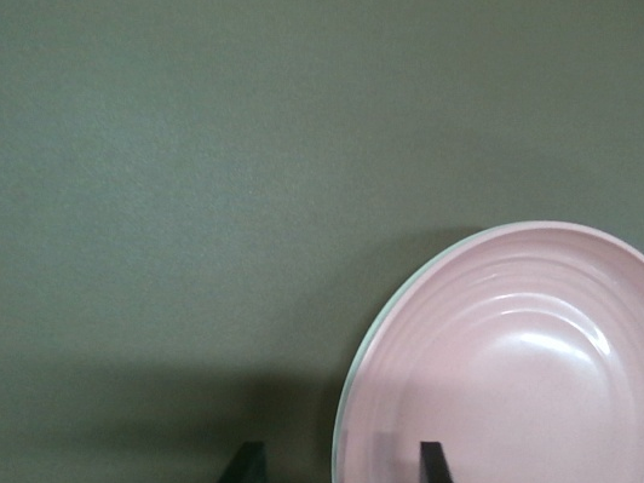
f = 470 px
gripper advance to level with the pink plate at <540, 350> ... 6.7 centimeters
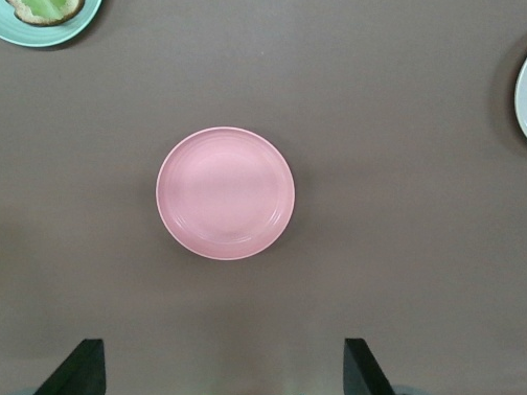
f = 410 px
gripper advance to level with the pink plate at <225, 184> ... 44.1 centimeters
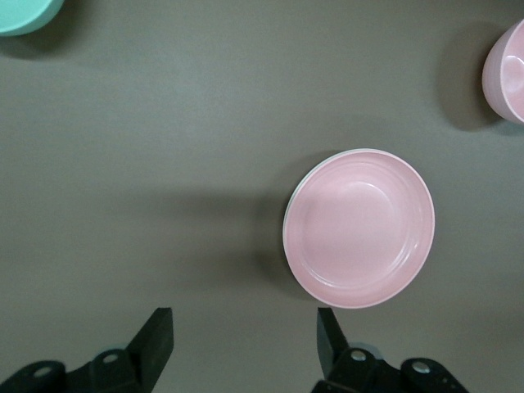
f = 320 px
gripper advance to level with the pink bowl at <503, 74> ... 21.6 centimeters
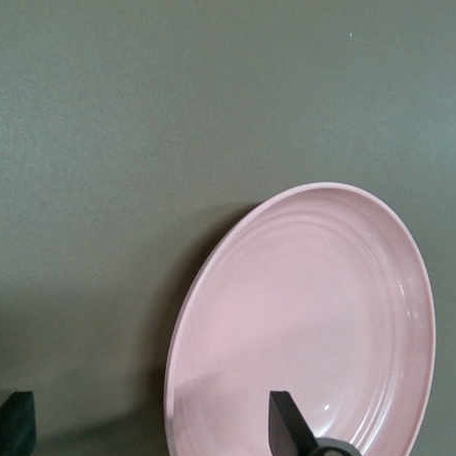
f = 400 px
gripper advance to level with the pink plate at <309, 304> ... 7.2 centimeters
